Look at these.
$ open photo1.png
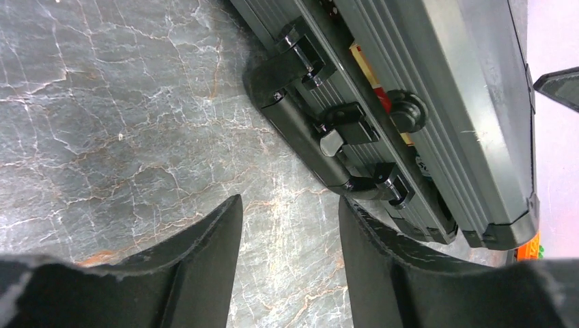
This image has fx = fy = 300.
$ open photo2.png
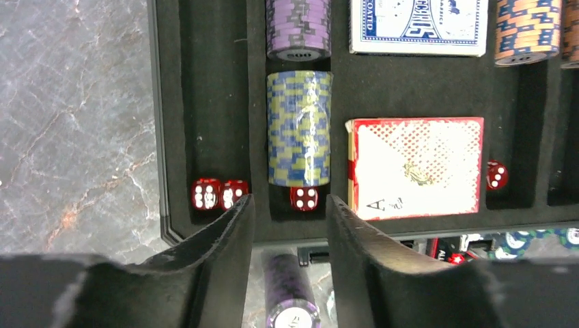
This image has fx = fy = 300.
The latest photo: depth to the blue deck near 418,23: 18.3 centimetres
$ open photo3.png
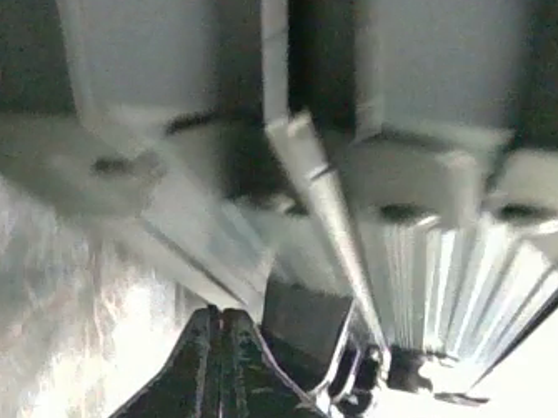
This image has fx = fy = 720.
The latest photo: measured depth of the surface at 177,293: 20.8 centimetres
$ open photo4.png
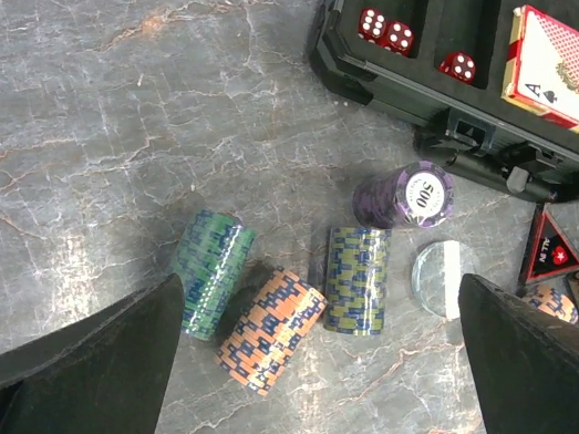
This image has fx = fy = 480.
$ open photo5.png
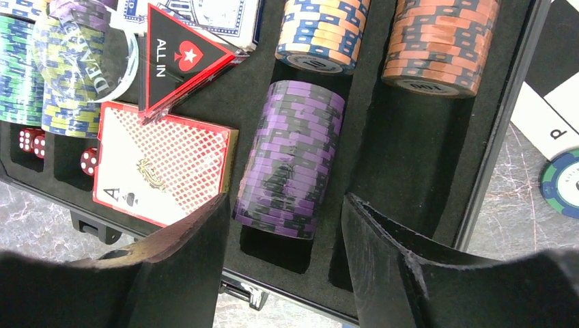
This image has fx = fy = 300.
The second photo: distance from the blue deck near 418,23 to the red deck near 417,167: 9.0 centimetres
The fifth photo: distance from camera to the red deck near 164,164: 16.7 centimetres
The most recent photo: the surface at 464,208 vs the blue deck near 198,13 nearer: The surface at 464,208
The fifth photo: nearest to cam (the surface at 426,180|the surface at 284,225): The surface at 284,225
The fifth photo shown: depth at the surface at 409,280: 6.5 centimetres
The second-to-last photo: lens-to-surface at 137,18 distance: 30.4 centimetres
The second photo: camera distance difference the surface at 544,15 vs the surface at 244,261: 7.7 centimetres
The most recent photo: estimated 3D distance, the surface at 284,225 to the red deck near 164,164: 8.2 centimetres
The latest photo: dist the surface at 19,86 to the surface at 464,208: 27.7 centimetres
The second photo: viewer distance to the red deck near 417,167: 19.2 centimetres
